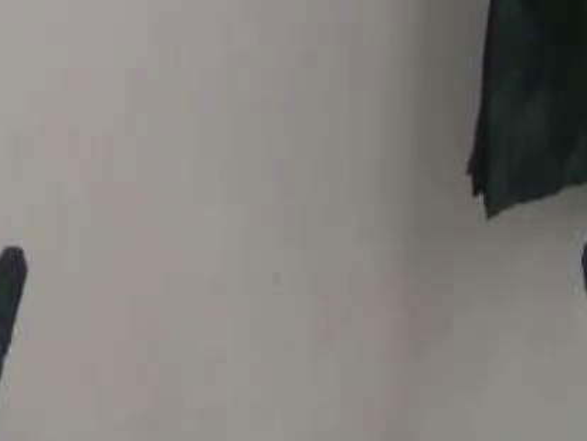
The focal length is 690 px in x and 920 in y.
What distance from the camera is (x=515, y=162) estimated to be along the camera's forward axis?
46.2cm

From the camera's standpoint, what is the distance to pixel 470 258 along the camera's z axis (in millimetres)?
540

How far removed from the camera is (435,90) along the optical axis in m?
0.50

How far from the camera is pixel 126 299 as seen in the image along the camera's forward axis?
1.690ft

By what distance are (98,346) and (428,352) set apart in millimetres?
257

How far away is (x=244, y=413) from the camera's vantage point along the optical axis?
1.806 ft

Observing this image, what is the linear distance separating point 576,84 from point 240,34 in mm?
230

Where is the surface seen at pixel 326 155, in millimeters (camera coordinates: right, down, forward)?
(23, -36, 504)

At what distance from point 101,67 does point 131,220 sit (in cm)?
8.6

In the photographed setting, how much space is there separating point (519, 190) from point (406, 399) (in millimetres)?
164

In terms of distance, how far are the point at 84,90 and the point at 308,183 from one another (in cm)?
16.8

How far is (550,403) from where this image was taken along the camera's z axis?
0.57 metres

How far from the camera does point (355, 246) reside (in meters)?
0.53

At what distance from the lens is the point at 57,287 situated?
0.51 m

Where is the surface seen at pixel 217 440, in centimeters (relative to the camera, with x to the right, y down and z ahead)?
(-6.2, 13.2, 55.4)

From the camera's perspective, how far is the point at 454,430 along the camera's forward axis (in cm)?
57.2

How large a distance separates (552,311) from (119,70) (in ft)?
1.18

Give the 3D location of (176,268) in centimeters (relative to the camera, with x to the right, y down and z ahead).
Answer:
(-8.8, 2.7, 51.3)
